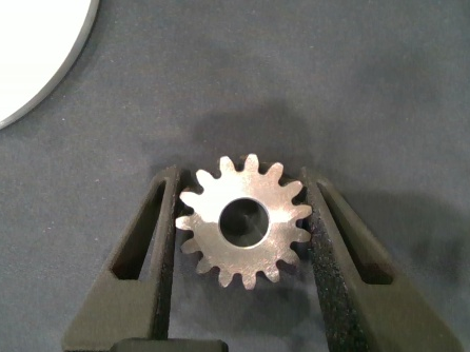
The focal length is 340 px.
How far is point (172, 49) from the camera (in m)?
0.125
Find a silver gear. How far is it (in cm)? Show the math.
Pixel: (243, 184)
Edges: (241, 276), (246, 159)
Size in the image = √((246 - 241)² + (276 - 159)²) = 117 px
Real size ≈ 3.9 cm
Depth = focal length · real size / size in the image = 340 · 3.9 / 117 = 11.3 cm
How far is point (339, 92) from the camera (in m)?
0.129
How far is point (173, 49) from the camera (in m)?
0.125
